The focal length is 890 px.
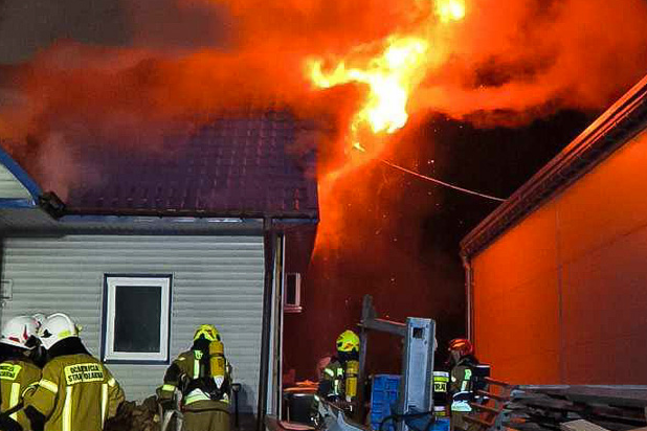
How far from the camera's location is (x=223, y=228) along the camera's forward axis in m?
11.8

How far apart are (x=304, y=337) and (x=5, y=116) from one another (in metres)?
16.3

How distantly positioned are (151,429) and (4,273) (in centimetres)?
318

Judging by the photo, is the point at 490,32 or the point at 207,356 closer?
the point at 207,356

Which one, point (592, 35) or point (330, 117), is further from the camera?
point (592, 35)

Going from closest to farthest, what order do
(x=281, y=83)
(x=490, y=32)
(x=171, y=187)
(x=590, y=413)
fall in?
(x=590, y=413)
(x=171, y=187)
(x=281, y=83)
(x=490, y=32)

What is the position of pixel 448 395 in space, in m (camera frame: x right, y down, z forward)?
(1.41, 2.04, 10.05)

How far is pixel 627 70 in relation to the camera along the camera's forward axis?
20524 mm

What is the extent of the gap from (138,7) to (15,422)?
628cm

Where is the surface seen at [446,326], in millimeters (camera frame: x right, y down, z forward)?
(3830, 3473, 27696)

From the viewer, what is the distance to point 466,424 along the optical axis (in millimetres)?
11420

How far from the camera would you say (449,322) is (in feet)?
90.6

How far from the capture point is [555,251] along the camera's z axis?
1470 centimetres

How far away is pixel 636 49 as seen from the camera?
18690 mm

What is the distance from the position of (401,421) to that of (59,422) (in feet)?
9.58

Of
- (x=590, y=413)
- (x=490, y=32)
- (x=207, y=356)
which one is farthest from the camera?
(x=490, y=32)

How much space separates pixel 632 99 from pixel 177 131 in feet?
19.8

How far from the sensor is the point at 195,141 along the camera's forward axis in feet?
40.9

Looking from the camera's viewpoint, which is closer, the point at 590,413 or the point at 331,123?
the point at 590,413

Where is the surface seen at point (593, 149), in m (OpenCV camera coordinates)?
(3.73, -0.92, 12.31)

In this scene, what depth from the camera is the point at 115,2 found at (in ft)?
35.9

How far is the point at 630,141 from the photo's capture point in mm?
11402

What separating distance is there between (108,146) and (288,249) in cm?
326
